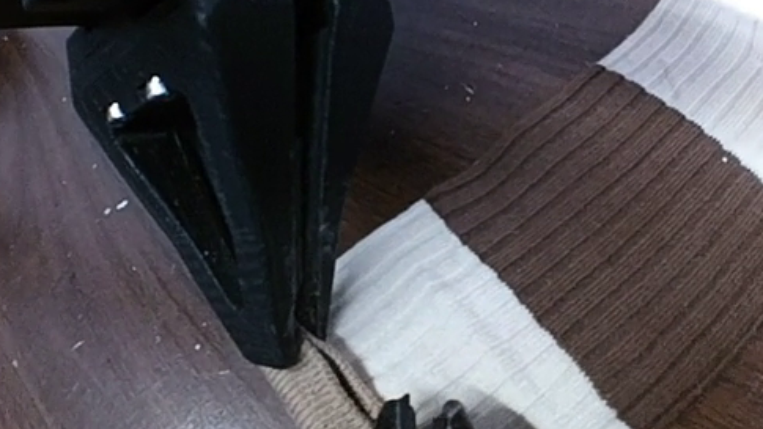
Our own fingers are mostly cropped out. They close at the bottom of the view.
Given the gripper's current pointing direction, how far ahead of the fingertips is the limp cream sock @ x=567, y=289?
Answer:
2.6 cm.
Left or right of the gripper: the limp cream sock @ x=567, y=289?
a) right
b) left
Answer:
a)
